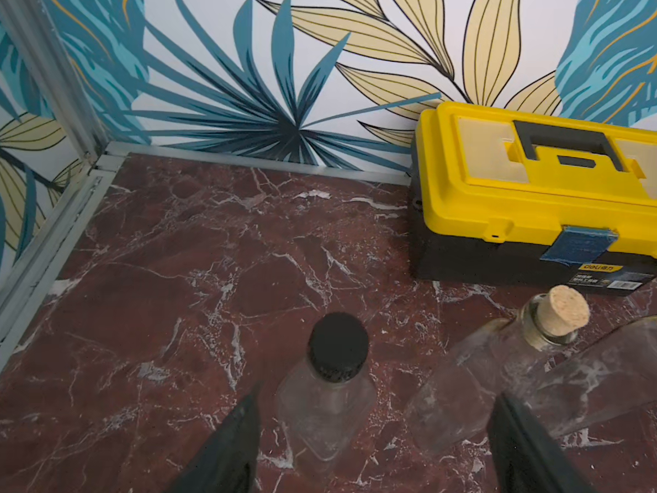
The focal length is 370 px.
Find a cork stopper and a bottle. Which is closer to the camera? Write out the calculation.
Cork stopper: pixel (562, 312), depth: about 19.9 cm
Bottle: pixel (493, 362), depth: about 24.8 cm
Depths: 19.9 < 24.8
Answer: cork stopper
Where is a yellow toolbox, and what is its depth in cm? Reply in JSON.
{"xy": [544, 200], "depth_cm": 38.9}
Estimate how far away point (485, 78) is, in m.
0.527
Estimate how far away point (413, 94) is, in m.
0.542
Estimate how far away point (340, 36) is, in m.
0.481
